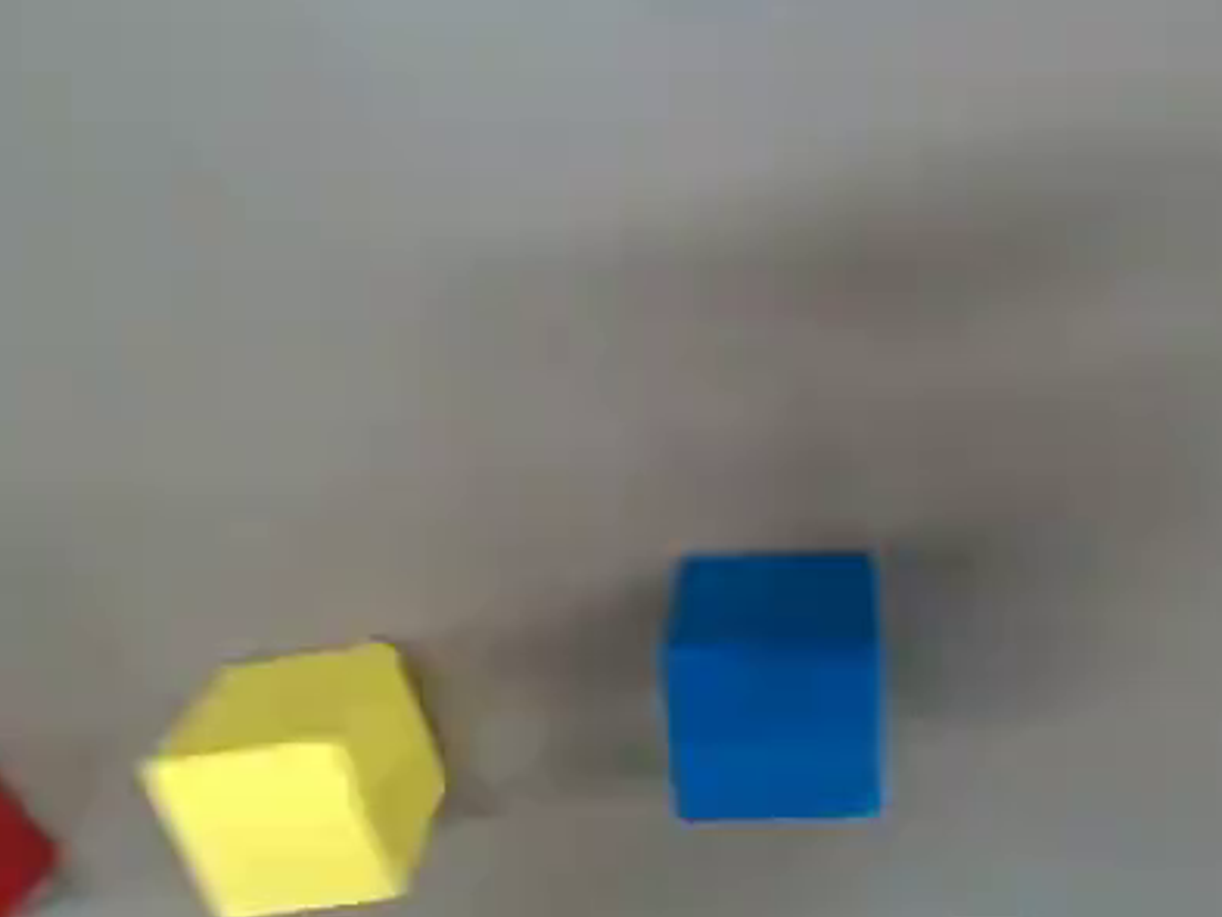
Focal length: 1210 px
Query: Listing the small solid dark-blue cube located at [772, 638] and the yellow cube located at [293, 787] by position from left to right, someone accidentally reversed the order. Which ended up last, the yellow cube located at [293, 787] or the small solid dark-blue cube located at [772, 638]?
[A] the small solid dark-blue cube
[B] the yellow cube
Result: [B]
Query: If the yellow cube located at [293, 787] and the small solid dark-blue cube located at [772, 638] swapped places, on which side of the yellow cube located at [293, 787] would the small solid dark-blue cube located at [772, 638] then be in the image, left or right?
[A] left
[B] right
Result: [A]
